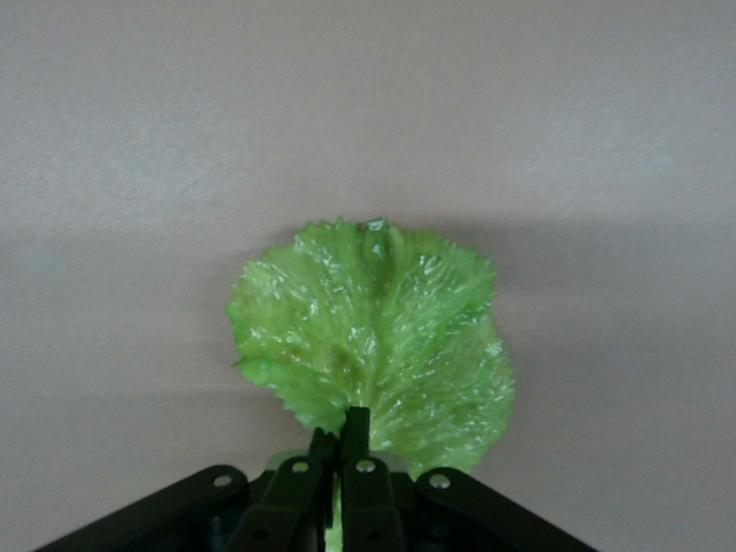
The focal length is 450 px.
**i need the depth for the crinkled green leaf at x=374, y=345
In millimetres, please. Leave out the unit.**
153

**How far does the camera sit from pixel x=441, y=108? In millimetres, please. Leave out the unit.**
176

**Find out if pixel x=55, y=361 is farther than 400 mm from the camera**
no

